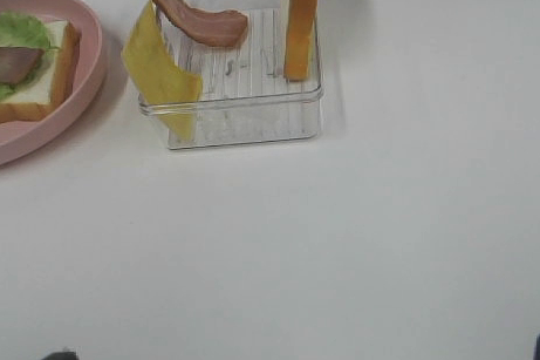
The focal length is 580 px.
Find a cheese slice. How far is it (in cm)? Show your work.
Pixel: (294, 38)
Opposite edges: (282, 25), (314, 25)
Size in the image = 314 - 282 = 32 px
True size ~ 2.6 cm
Distance = focal length * true size / size in the image = 580 * 2.6 / 32 = 47.1 cm
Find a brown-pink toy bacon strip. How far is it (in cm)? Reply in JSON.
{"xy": [211, 28], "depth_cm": 51.7}
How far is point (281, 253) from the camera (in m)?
0.387
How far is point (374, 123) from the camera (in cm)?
44.9
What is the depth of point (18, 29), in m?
0.505
